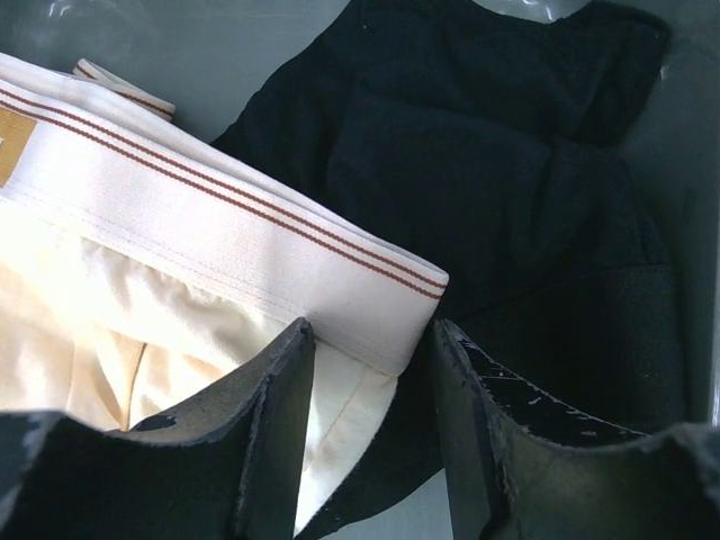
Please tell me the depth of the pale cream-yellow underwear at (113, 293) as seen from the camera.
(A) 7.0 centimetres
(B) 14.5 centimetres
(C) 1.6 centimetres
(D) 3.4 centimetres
(B) 14.5 centimetres
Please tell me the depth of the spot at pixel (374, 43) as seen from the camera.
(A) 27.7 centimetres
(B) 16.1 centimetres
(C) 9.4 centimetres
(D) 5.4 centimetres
(B) 16.1 centimetres
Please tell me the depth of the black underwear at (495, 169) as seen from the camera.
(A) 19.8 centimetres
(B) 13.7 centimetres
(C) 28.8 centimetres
(B) 13.7 centimetres
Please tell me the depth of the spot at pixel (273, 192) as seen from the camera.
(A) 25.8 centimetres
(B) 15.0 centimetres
(B) 15.0 centimetres
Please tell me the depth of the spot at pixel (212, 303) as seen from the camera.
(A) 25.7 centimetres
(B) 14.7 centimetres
(B) 14.7 centimetres
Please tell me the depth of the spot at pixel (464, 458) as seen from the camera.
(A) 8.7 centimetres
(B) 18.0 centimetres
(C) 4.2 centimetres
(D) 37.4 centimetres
(A) 8.7 centimetres
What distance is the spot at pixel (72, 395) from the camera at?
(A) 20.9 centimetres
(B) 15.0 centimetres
(B) 15.0 centimetres
